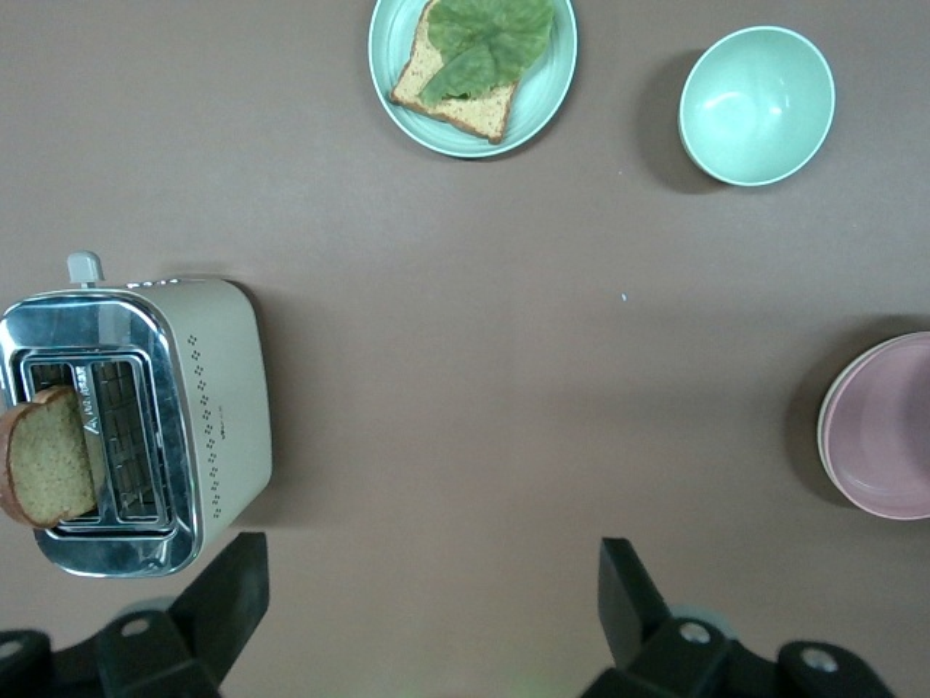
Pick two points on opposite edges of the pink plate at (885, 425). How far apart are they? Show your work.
Real size ≈ 17.5 cm
Edge pixels: (873, 348), (873, 514)
Size in the image = 514 - 348 = 166 px
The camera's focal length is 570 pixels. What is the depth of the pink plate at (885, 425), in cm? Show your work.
Distance = focal length * real size / size in the image = 570 * 17.5 / 166 = 60.1 cm
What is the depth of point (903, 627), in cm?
63.9
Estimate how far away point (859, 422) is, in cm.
57.9
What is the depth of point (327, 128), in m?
0.575
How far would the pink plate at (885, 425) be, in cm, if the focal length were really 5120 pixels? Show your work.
Distance = focal length * real size / size in the image = 5120 * 17.5 / 166 = 539.8 cm
